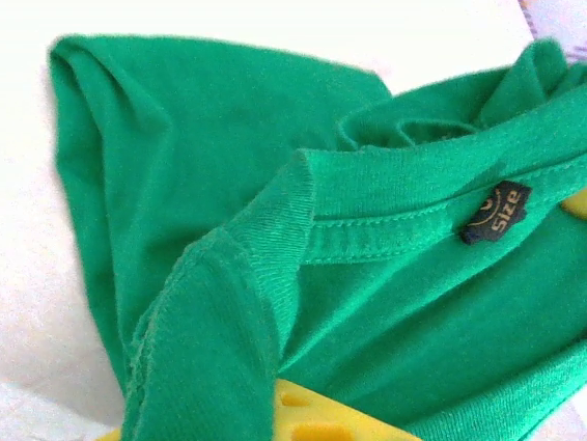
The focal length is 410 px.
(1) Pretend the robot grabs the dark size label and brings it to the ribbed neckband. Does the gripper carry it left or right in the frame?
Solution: left
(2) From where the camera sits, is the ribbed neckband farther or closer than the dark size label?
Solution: closer
